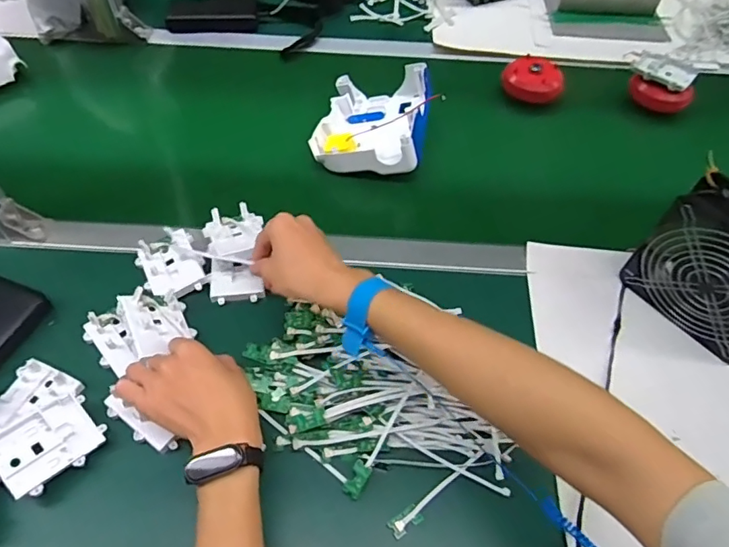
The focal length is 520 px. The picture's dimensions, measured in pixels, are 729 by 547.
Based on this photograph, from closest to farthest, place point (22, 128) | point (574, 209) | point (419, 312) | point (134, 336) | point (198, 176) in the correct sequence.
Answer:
point (419, 312) → point (134, 336) → point (574, 209) → point (22, 128) → point (198, 176)

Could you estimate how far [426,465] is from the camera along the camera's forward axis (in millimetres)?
481

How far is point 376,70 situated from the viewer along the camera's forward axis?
0.905 m

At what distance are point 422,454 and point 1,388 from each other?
41.5 cm

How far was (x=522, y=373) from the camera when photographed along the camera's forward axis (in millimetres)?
367

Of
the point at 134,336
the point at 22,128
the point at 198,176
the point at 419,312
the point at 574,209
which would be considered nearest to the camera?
the point at 419,312

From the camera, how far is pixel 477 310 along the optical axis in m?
0.592

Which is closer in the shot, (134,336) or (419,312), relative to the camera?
(419,312)

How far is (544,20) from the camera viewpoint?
0.961 meters

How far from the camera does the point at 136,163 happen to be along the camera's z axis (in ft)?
3.648

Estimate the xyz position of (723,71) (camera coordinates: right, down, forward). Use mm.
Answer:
(589, -330, 874)

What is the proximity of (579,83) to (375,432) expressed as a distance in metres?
0.597

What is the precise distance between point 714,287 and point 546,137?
1.269 ft

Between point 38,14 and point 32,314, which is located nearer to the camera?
point 32,314

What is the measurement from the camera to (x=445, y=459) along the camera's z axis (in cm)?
48.2

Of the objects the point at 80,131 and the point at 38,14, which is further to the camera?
the point at 80,131

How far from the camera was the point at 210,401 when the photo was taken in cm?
43.6

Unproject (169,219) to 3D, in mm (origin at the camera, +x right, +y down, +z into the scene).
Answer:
(-448, -123, 1206)

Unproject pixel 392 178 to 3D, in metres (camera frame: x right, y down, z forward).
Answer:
(0.037, -0.126, 0.703)

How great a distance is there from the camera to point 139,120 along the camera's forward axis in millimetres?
1058

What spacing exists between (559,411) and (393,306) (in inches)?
5.58

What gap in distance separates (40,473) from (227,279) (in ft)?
0.845

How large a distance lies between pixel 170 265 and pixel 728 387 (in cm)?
61.2
